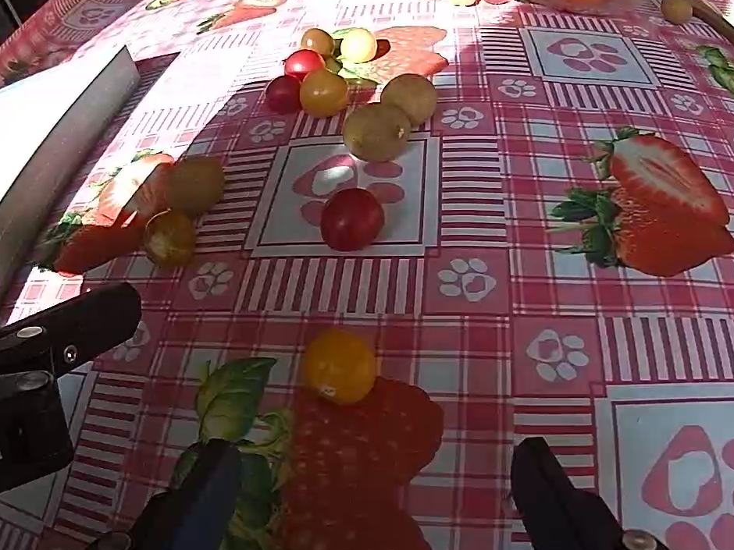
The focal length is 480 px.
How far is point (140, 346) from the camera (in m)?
0.17
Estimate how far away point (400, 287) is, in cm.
16.3
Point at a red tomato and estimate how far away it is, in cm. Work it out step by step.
Position in the image: (354, 219)
Opposite edges: (321, 219), (384, 219)
Apparent span = 384 - 321 = 63 px
Physical span ~ 2.2 cm
Depth = focal length * physical span / apparent span = 480 * 2.2 / 63 = 16.8 cm
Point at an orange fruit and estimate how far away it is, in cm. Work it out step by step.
Position in the image: (336, 363)
Opposite edges: (305, 348), (374, 382)
Apparent span = sqrt((374 - 305)**2 + (382 - 348)**2) = 77 px
Physical span ~ 2.2 cm
Depth = focal length * physical span / apparent span = 480 * 2.2 / 77 = 13.7 cm
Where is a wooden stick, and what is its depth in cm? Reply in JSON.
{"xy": [700, 8], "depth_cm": 24.8}
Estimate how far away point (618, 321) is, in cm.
14.4
